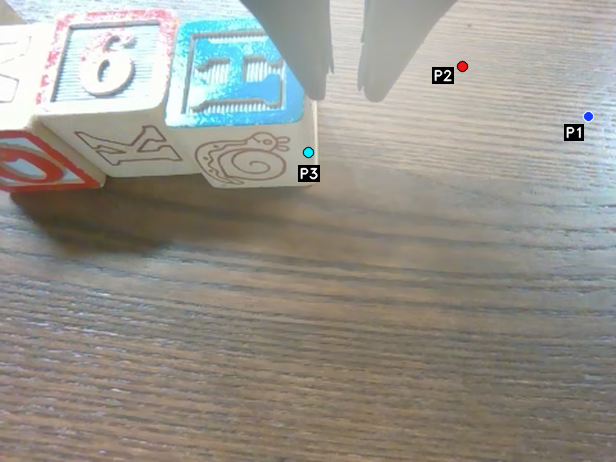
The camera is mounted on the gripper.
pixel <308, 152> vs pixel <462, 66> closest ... Pixel <308, 152>
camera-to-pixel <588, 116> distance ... 11.3 centimeters
